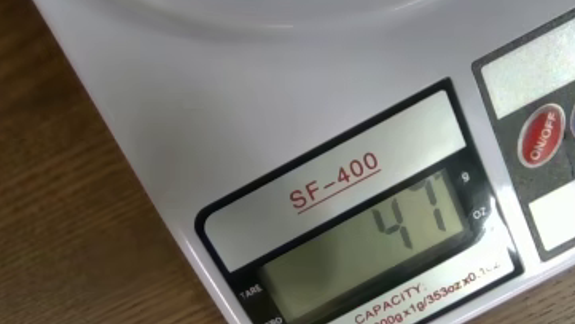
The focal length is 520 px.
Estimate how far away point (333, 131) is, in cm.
11.9
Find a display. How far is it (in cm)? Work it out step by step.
Location: (411, 222)
Opposite edges: (274, 300), (456, 198)
Size in pixels = sqrt((456 - 274)^2 + (300 - 198)^2) = 209 px
Actual size ≈ 5.2 cm
Depth = focal length * actual size / size in pixels = 520 * 5.2 / 209 = 12.9 cm
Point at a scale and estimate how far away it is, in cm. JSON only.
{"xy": [414, 112], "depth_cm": 12.0}
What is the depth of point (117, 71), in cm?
11.2
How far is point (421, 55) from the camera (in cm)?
11.6
